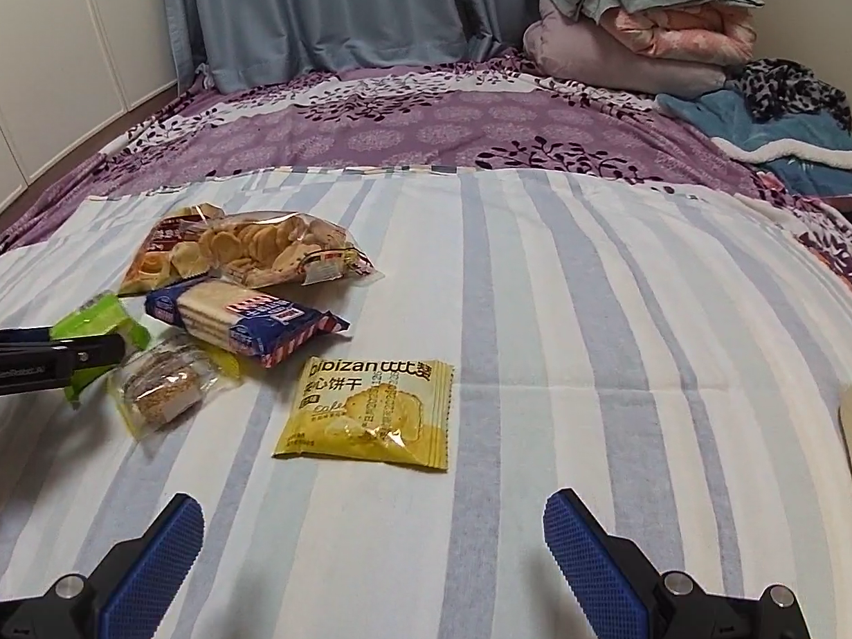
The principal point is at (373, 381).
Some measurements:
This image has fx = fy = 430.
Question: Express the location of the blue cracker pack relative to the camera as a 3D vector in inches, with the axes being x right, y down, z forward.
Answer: (-2.0, -0.9, 7.7)

